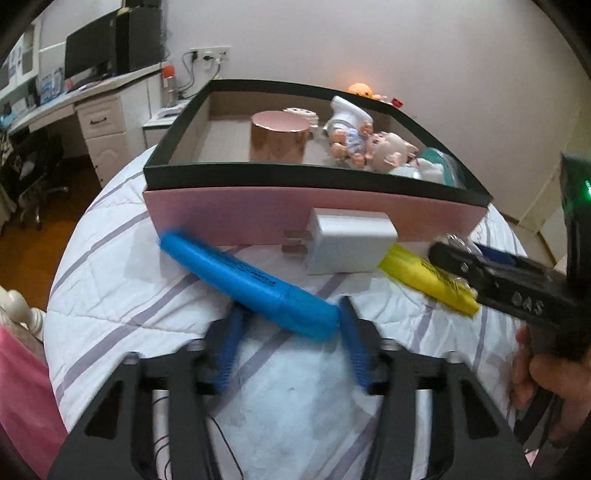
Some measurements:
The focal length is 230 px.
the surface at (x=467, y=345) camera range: 4 inches
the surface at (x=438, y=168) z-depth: 6 inches
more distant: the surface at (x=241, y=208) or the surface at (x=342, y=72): The surface at (x=342, y=72)
